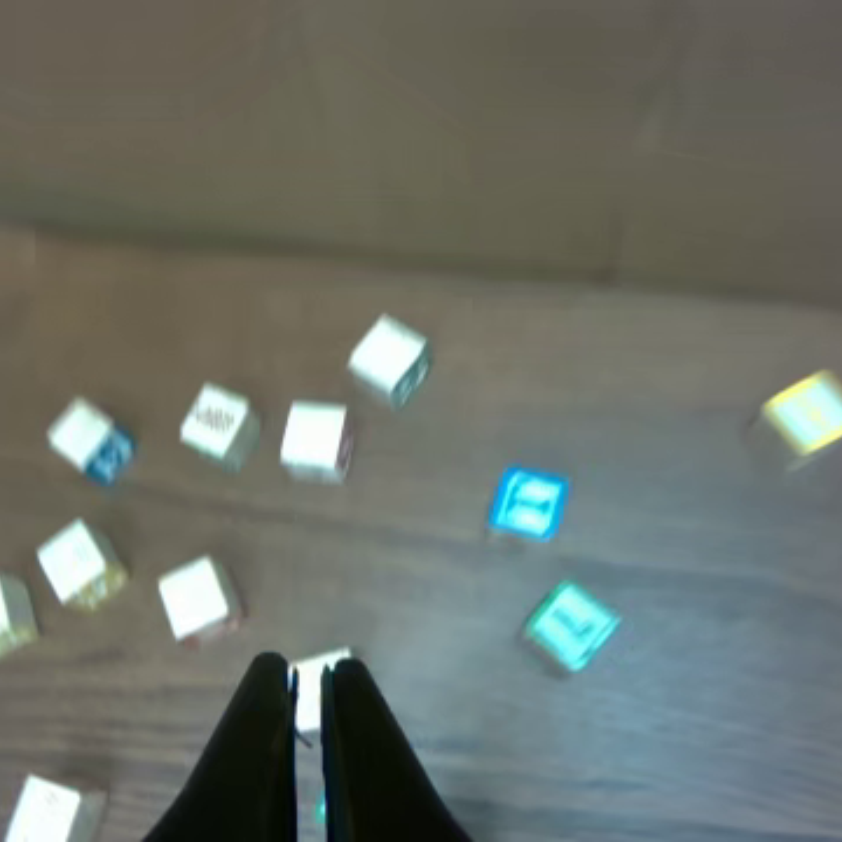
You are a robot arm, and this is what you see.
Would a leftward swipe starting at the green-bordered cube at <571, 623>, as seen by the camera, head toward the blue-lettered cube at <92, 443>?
yes
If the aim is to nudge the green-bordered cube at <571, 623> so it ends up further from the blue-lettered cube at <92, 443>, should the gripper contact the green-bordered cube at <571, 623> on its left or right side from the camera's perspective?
left
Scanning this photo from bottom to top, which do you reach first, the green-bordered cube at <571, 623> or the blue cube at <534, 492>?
the green-bordered cube
